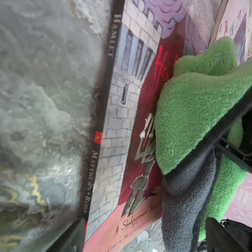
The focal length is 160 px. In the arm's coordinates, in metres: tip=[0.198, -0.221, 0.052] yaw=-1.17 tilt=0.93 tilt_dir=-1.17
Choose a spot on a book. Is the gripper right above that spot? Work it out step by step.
Book: at (124, 145)
Going straight down, the gripper lands at: (104, 196)
Offset right in the image ≈ 0.024 m
Offset up in the image ≈ 0.029 m
Image right, in the arm's axes = (cos(yaw), sin(yaw)) = (cos(-1.17), sin(-1.17)) = (0.390, -0.921)
Image up, in the arm's axes = (-sin(yaw), cos(yaw)) = (0.921, 0.390)
Move = offset right · image right + offset up · image up = 0.024 · (0.390, -0.921) + 0.029 · (0.921, 0.390) = (0.036, -0.011) m
Goal = tip + move = (0.198, -0.221) + (0.036, -0.011) = (0.234, -0.232) m
Length of the move = √(0.036² + (-0.011)²) = 0.038 m
Lined up (within 0.02 m)? 0.038 ≥ 0.02, so no
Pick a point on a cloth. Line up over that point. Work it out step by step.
Cloth: at (201, 115)
Going straight down, the gripper lands at: (104, 196)
Offset right in the image ≈ 0.052 m
Offset up in the image ≈ 0.053 m
Image right, in the arm's axes = (cos(yaw), sin(yaw)) = (cos(-1.17), sin(-1.17)) = (0.390, -0.921)
Image up, in the arm's axes = (-sin(yaw), cos(yaw)) = (0.921, 0.390)
Move = offset right · image right + offset up · image up = 0.052 · (0.390, -0.921) + 0.053 · (0.921, 0.390) = (0.069, -0.027) m
Goal = tip + move = (0.198, -0.221) + (0.069, -0.027) = (0.267, -0.248) m
Length of the move = √(0.069² + (-0.027)²) = 0.074 m
Lined up already (within 0.02 m)? 0.074 ≥ 0.02, so no
